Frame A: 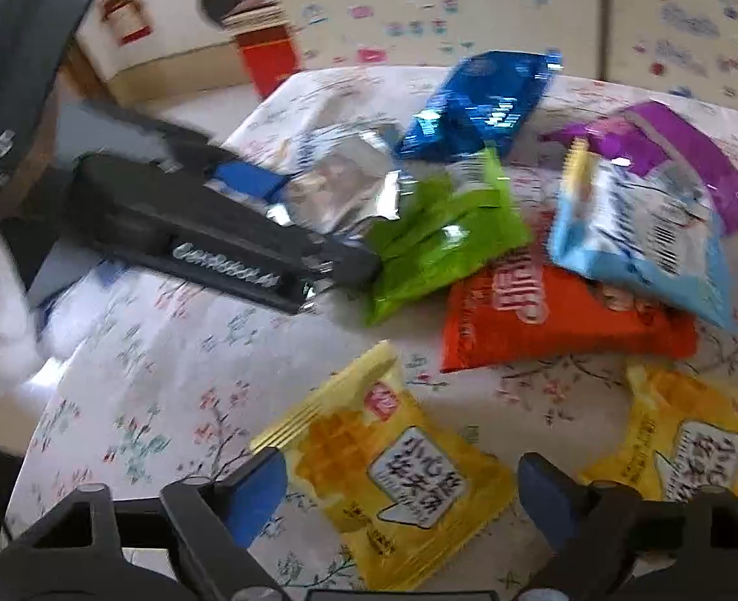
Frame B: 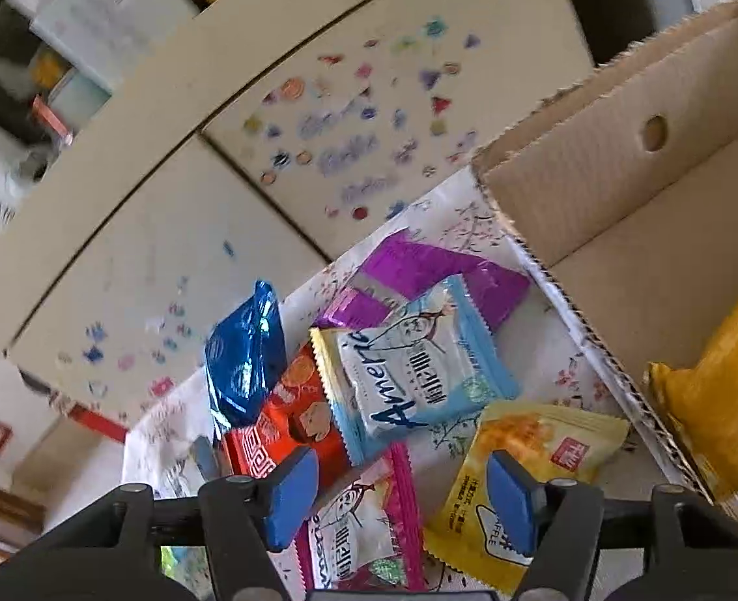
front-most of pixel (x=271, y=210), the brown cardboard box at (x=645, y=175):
The brown cardboard box at (x=645, y=175)
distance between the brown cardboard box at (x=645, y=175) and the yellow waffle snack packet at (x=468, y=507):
180 millimeters
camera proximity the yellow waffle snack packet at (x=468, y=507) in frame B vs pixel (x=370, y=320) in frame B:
The yellow waffle snack packet at (x=468, y=507) in frame B
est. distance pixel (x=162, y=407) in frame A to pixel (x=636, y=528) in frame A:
229 millimeters
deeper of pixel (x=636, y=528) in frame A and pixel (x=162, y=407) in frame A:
Pixel (x=162, y=407) in frame A
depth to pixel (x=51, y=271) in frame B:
307 millimeters
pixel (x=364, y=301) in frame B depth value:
271 millimeters
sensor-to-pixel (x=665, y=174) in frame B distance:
211 millimeters
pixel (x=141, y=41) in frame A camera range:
1057 millimeters
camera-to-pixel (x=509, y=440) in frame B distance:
180 millimeters
